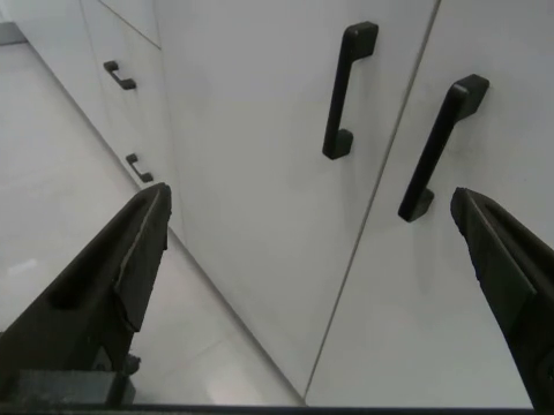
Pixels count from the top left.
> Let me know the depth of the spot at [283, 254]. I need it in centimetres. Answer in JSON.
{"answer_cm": 48.8}
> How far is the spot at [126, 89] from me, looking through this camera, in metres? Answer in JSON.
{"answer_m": 0.725}
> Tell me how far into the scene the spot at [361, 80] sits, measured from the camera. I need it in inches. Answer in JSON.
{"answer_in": 11.1}
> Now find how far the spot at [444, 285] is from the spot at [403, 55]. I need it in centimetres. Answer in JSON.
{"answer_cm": 17.5}
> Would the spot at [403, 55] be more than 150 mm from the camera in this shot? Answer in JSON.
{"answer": true}
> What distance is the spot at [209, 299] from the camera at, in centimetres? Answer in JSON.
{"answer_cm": 88.7}
